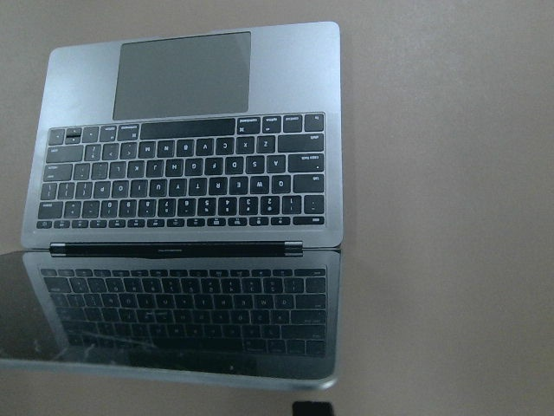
- Give me the range from the camera to the spot at pixel (468, 183). Tell me briefly.
- The depth at the spot at pixel (468, 183) is 0.330 m.
- Distance, the spot at pixel (10, 350) to the spot at pixel (24, 195)? Answer in a sentence.
- The distance from the spot at pixel (10, 350) to the spot at pixel (24, 195) is 0.286 m.
- Quick one: depth of the spot at pixel (486, 366)? Answer in a sentence.
- The z-distance from the camera to the spot at pixel (486, 366) is 0.300 m.
- depth from camera for the spot at pixel (17, 84)
Answer in a sentence.
- The spot at pixel (17, 84) is at a depth of 0.430 m.
- The spot at pixel (10, 350): more than 0.07 m from the lens or not?
- yes
- From the camera, how far is the spot at pixel (24, 195)? Answer in a sentence.
- The camera sees the spot at pixel (24, 195) at a depth of 0.399 m.
- Checking: how far is the spot at pixel (319, 256) from my camera right now? Answer in a sentence.
- The picture puts the spot at pixel (319, 256) at a depth of 0.316 m.
- Range to the spot at pixel (479, 399)? Answer in a sentence.
- The spot at pixel (479, 399) is at a depth of 0.296 m.
